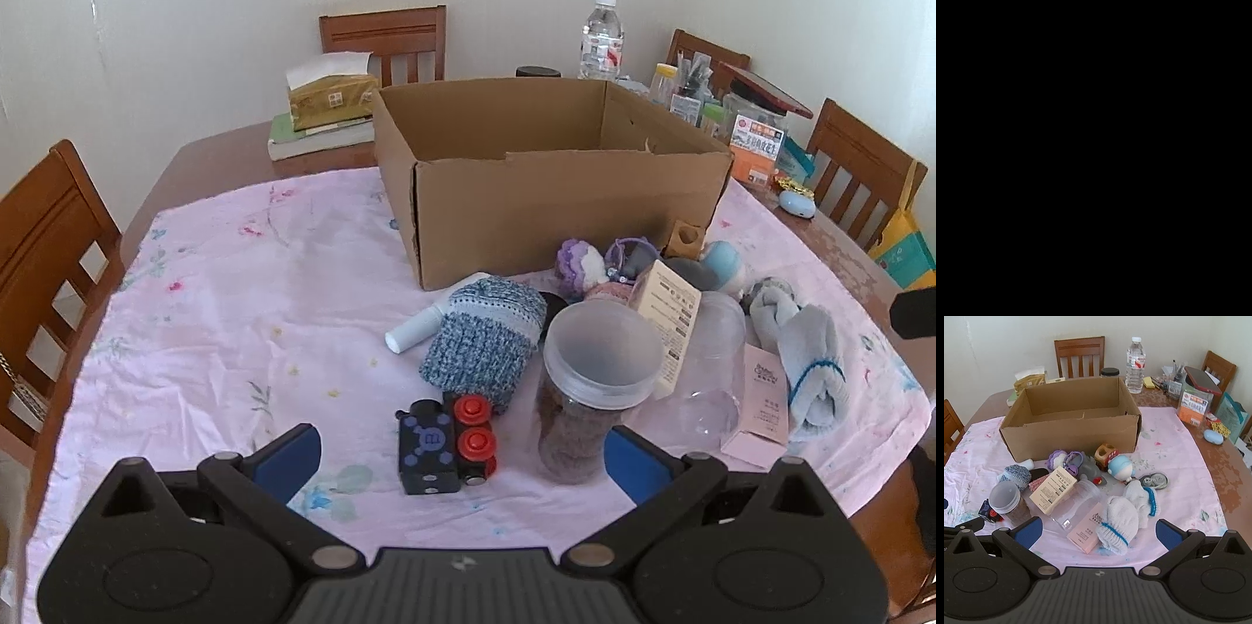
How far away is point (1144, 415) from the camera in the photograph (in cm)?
50.9

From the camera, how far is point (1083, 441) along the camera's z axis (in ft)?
1.19

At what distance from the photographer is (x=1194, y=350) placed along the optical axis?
110.3 cm

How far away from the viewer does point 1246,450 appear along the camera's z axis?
28.38 inches

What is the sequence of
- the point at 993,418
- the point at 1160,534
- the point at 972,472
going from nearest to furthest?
the point at 1160,534 → the point at 972,472 → the point at 993,418

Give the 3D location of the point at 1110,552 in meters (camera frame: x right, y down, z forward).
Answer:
(0.019, 0.133, 0.263)

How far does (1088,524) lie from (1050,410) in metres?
0.40

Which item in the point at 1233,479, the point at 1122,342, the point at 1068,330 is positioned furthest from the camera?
the point at 1122,342

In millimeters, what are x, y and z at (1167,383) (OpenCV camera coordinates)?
(291, -369, 644)

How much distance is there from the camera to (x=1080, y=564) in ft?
0.82

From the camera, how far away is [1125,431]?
0.35 metres

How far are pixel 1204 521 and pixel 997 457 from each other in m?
0.51

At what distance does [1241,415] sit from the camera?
522 millimetres

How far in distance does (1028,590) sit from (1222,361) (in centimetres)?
156.9

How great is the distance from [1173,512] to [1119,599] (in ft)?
0.97

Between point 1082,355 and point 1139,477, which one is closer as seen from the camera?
point 1139,477

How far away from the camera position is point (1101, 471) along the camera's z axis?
1.224ft

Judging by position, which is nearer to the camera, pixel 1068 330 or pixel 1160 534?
pixel 1160 534

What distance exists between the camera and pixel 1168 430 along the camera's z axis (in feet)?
1.50

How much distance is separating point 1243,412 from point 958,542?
894 mm

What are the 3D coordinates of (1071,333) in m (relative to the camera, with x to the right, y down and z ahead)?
(-0.209, -1.066, 1.050)

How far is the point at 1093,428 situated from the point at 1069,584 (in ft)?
1.03

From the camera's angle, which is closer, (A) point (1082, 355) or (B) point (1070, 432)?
(B) point (1070, 432)
